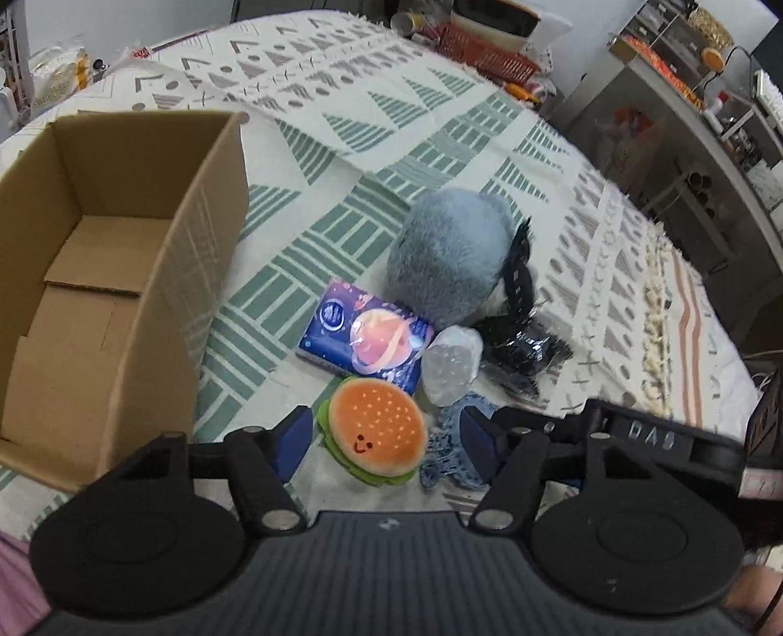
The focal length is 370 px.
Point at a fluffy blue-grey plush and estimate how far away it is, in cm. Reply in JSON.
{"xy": [447, 257], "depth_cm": 19.8}
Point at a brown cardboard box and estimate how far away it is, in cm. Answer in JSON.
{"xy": [123, 213], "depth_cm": 21.2}
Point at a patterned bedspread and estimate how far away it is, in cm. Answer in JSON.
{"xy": [357, 120], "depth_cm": 34.1}
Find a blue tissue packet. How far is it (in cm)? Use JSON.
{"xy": [357, 334], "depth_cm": 20.6}
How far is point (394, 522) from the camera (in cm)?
6.0
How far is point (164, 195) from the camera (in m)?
0.205
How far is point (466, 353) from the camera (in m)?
0.201
